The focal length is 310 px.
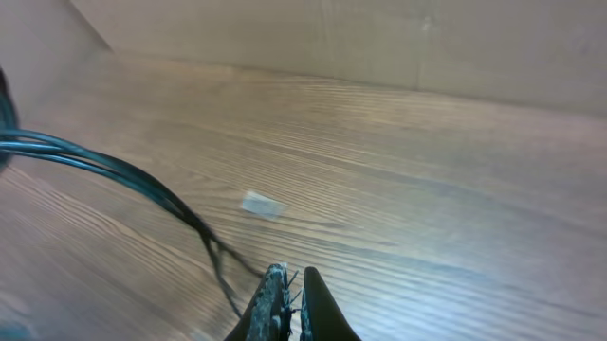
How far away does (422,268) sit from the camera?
1.161ft

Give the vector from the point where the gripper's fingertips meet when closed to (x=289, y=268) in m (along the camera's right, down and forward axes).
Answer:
(-0.014, 0.093, 0.298)

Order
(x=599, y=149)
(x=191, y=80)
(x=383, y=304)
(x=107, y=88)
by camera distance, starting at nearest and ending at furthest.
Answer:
1. (x=383, y=304)
2. (x=599, y=149)
3. (x=191, y=80)
4. (x=107, y=88)

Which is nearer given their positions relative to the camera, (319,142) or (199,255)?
(199,255)

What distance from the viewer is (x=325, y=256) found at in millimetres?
390

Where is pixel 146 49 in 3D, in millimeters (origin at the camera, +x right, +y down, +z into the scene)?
(-385, -298, 763)

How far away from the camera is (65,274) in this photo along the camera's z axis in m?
0.48

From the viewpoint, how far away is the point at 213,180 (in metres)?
0.50

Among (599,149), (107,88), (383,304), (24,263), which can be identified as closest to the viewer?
(383,304)

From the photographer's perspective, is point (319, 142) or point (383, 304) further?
point (319, 142)

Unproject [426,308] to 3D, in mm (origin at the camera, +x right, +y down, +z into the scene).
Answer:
(136, 152, 332)

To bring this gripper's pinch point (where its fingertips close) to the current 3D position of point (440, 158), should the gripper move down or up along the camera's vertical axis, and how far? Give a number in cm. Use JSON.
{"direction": "up", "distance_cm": 4.9}

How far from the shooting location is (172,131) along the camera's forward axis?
59.4 centimetres

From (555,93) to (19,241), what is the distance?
87.6cm

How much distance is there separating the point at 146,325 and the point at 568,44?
62.0cm

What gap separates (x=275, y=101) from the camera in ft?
1.85

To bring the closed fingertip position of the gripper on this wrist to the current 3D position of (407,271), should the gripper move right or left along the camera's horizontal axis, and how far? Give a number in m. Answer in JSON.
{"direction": "right", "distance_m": 0.124}

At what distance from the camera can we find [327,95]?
53.9cm

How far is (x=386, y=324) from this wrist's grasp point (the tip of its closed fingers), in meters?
0.29

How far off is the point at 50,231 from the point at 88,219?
0.08 meters

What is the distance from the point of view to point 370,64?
1.635 ft

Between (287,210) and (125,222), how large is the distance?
0.912 ft

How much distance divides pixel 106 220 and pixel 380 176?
1.485 feet

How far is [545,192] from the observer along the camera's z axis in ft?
1.20

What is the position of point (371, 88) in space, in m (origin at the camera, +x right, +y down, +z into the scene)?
(0.120, -0.137, 0.523)

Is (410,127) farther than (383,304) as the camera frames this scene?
Yes

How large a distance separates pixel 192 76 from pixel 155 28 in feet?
0.44
